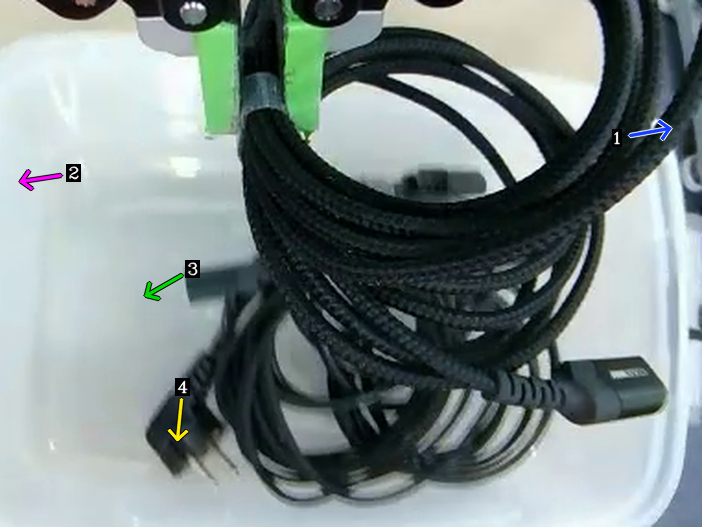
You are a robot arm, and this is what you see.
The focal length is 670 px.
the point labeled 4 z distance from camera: 304 millimetres.
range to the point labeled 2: 289 millimetres.
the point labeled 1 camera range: 124 millimetres.
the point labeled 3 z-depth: 350 millimetres.
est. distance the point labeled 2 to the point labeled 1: 276 millimetres.
